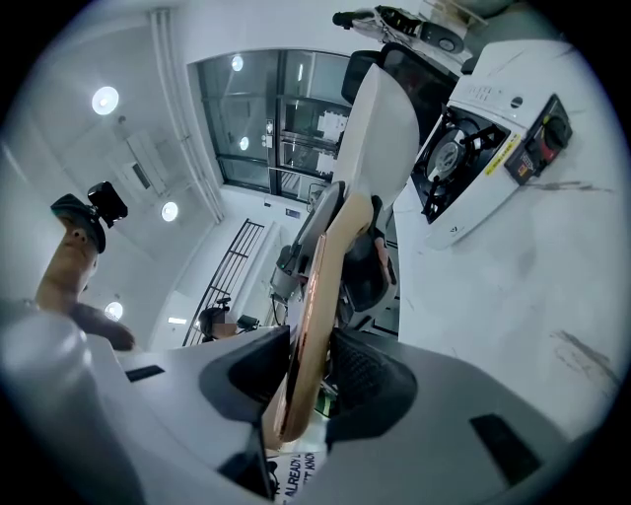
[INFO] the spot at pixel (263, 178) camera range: 373 cm
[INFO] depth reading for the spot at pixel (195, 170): 296 cm
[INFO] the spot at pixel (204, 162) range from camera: 302 cm
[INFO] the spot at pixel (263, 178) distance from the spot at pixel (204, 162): 167 cm
